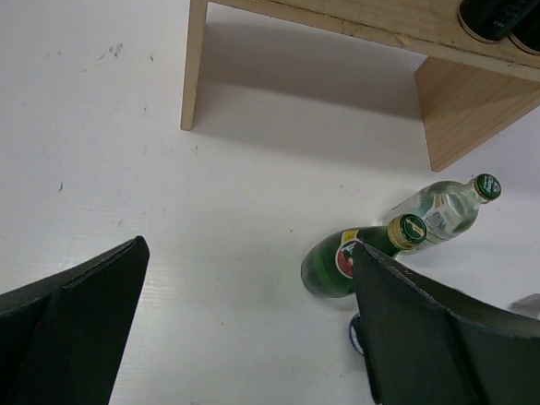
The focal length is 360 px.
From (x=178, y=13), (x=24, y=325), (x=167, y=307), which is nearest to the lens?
(x=24, y=325)

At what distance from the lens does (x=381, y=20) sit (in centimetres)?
32.9

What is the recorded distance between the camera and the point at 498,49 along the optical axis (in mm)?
360

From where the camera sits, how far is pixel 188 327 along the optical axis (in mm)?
389

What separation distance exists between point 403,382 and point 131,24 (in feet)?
1.87

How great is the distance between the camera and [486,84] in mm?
481

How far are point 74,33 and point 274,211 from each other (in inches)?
14.41

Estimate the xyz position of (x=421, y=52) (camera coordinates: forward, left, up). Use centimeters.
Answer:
(34.6, -14.4, 14.3)

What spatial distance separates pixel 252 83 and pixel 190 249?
265mm

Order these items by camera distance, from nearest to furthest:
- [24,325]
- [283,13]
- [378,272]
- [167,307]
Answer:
[24,325] < [378,272] < [283,13] < [167,307]

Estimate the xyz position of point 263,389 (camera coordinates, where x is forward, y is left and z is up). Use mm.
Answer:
(386, 7, -202)

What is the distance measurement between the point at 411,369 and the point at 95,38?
0.56 meters

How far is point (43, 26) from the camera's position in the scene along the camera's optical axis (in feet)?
1.57

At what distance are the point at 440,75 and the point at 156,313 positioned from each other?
1.778ft

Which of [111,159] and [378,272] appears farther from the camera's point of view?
[111,159]

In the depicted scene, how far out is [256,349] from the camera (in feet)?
1.31

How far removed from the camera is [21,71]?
44.5 cm

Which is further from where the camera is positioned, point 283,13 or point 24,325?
point 283,13

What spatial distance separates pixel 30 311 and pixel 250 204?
388 millimetres

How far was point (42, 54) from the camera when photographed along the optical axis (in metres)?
0.46

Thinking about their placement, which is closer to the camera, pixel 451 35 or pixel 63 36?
pixel 451 35

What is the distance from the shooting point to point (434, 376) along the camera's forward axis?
79 millimetres

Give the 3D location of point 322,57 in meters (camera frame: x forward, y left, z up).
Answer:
(0.592, -0.086, 0.236)
